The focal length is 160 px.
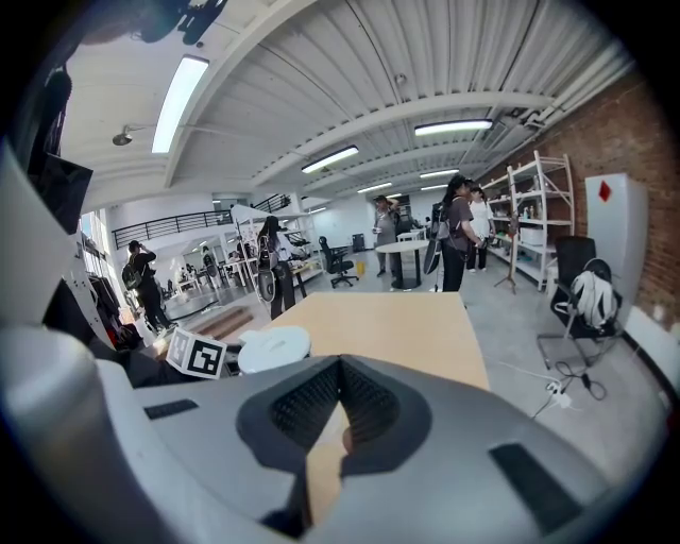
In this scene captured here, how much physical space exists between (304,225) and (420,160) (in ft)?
12.55

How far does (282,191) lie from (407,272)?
3.88 metres

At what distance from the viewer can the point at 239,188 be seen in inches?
115.72

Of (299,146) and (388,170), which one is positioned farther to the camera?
(388,170)

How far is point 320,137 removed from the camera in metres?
2.19

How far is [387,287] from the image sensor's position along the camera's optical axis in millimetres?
2937

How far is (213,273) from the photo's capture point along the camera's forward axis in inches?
183.16

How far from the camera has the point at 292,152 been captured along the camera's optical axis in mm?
2297

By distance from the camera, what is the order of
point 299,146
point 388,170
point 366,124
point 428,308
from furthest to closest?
point 388,170 > point 299,146 > point 366,124 > point 428,308

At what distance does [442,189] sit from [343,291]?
4.75m

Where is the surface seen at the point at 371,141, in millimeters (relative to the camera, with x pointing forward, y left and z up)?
(2653, -576, 2646)

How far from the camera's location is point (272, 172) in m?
2.83

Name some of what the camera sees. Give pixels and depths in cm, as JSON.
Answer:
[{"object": "kettle lid", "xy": [273, 347], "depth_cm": 26.2}]

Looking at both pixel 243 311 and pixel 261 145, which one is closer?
pixel 261 145

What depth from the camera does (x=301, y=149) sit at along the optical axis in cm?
240.7

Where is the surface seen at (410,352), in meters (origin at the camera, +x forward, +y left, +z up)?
(0.519, -0.244, -0.279)

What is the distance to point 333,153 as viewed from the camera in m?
2.38

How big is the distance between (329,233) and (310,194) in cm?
148.5
